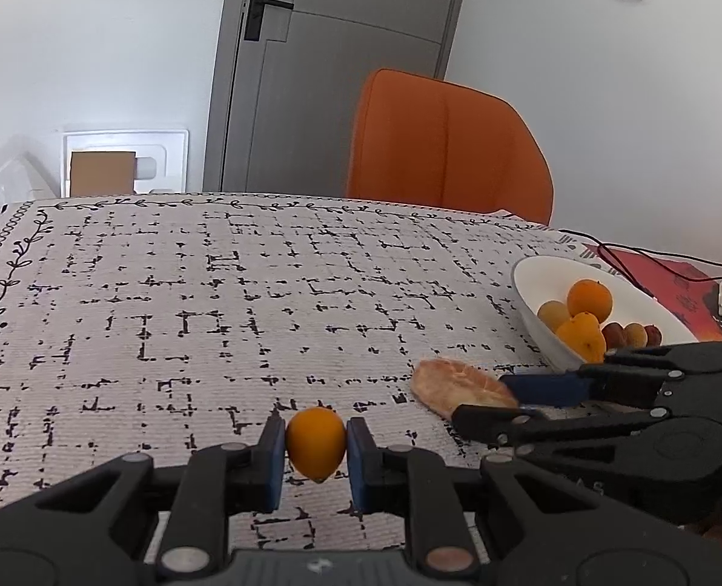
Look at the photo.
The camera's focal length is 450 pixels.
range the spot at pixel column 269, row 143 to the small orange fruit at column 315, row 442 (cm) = 161.3
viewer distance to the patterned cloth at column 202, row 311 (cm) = 26.5
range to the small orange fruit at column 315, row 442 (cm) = 13.5
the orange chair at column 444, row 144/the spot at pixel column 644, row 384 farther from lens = orange chair at column 444, row 144
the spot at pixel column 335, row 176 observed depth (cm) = 176.5
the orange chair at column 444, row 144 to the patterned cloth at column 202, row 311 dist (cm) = 68.8
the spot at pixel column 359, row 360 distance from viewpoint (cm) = 26.1
